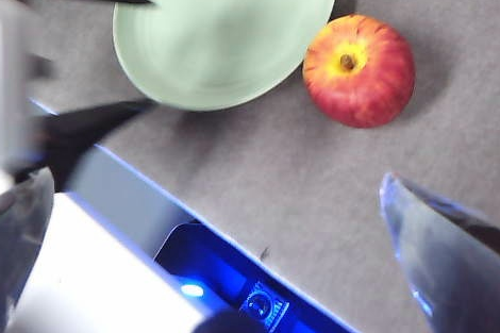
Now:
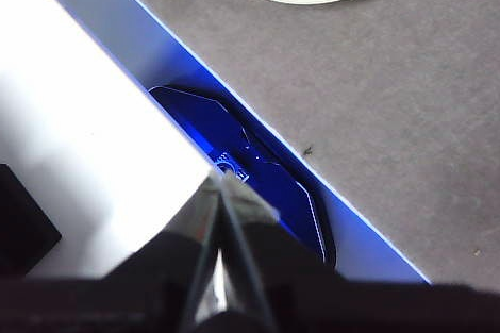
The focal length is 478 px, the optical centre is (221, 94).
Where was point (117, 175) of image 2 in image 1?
[87, 319]
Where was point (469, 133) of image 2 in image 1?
hidden
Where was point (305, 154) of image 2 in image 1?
[263, 257]
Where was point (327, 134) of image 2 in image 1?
[279, 230]
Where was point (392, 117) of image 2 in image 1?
[337, 199]
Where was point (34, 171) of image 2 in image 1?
[11, 332]
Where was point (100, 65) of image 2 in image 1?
[63, 209]
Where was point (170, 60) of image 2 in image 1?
hidden
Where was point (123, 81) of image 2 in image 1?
[85, 219]
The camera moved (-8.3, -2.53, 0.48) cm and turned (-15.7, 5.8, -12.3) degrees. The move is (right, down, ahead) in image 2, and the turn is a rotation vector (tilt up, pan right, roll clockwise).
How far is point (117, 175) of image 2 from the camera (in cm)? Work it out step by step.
Match in image 1: (87, 319)
Lens distortion: small
Corrected for the turn = (87, 319) rotated by (15.7, -5.8, 12.3) degrees = (16, 144)
Parallax in x = 16 - 117 = -101 px
Pixels from centre = 16 - 221 = -205 px
Depth = (focal length * move right - pixels from centre * move ahead) / parallax = (478 * (-8.3) - (-205) * 0.48) / (-101) = (-3967.4 - (-98.4)) / (-101) = -3869 / (-101) = 38.3 cm
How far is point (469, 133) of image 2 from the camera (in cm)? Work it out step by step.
Match in image 1: hidden, so can't triangulate
Estimated depth ~ 33.0 cm
